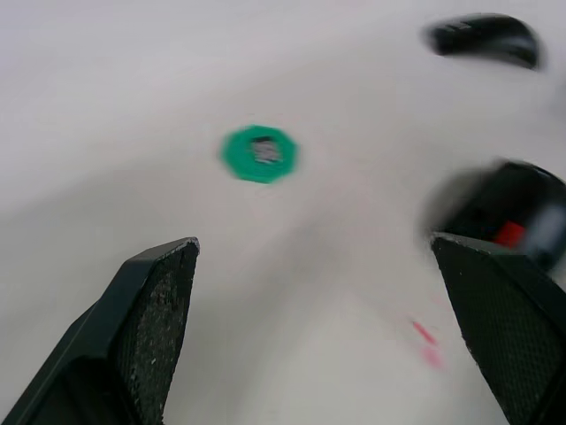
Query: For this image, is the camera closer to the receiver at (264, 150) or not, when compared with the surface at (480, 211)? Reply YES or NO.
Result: NO.
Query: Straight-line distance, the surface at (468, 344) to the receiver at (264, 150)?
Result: 18.0 cm.
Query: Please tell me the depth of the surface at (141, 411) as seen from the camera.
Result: 6.2 cm.
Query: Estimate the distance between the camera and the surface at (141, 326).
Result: 6.3 cm.
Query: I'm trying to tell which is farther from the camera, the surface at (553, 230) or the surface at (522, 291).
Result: The surface at (553, 230).
